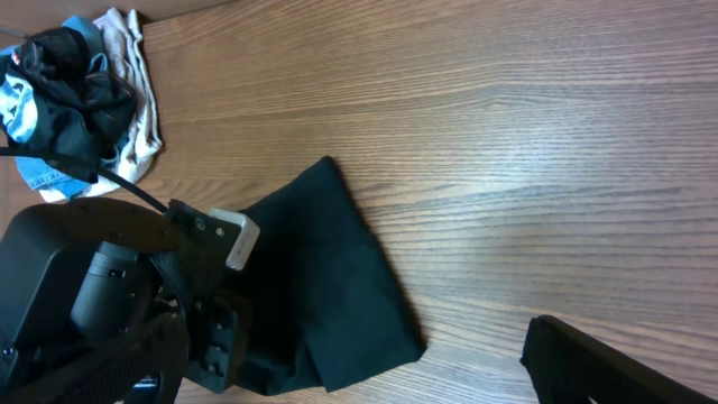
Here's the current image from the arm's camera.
Input: Advance the TCP 11 centimetres along its approach direction: would it remain short of the dark fabric at x=334, y=331? (Y/N)
Output: Y
Input: To get my fingers lined up with the dark fabric at x=334, y=331, which way and how far do I move sideways?
Output: left 2.6 centimetres
